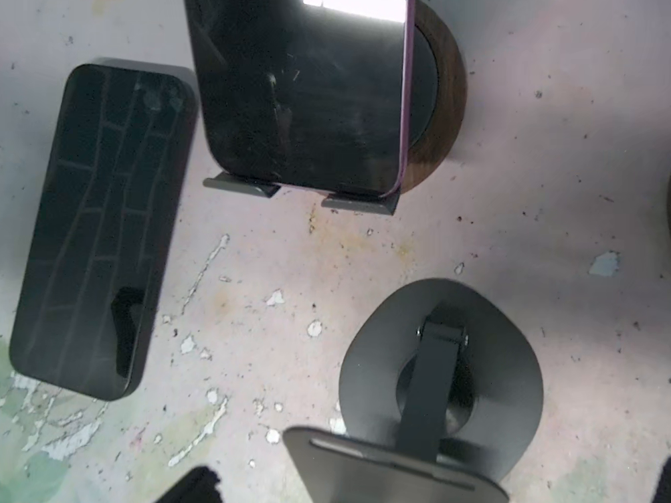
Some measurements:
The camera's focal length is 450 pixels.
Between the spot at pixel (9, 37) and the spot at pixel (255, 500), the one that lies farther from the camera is the spot at pixel (9, 37).
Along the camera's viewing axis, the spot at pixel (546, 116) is 18.0cm out.
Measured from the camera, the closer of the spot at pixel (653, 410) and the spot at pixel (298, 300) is the spot at pixel (653, 410).
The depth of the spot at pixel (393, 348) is 20.0cm.
